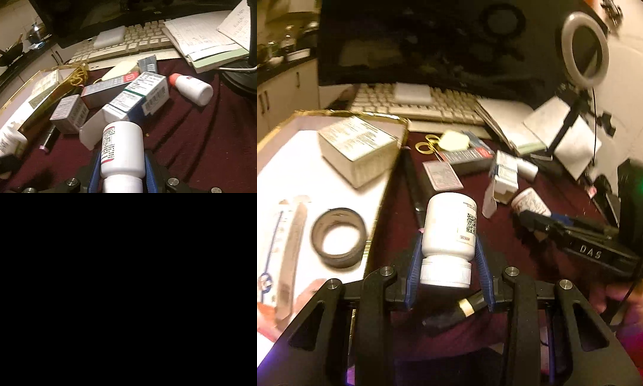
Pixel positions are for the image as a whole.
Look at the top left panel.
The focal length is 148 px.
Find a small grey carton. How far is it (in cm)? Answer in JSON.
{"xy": [70, 113], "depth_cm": 18.5}
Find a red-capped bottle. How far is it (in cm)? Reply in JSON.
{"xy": [192, 88], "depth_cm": 15.0}
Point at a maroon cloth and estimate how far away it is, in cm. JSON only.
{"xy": [231, 157], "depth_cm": 10.3}
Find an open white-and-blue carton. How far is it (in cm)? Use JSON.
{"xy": [136, 97], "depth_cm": 15.4}
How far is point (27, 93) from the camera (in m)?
0.377
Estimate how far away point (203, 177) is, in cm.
10.4
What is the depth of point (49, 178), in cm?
15.9
